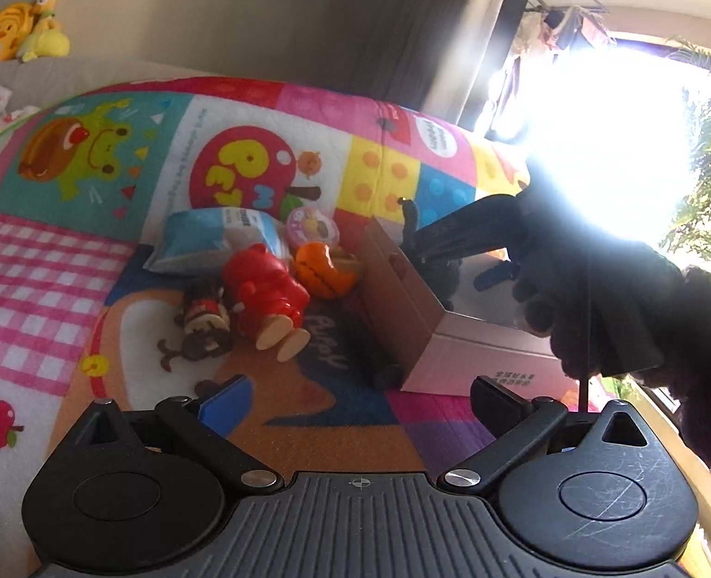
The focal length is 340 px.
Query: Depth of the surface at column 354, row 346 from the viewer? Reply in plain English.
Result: Roughly 10.5 in from the viewpoint.
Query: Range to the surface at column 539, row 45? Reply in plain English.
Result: Close to 63.4 in.
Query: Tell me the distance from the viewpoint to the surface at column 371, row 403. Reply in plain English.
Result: Roughly 8.5 in from the viewpoint.
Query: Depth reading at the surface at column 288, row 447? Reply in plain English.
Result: 6.4 in or so.
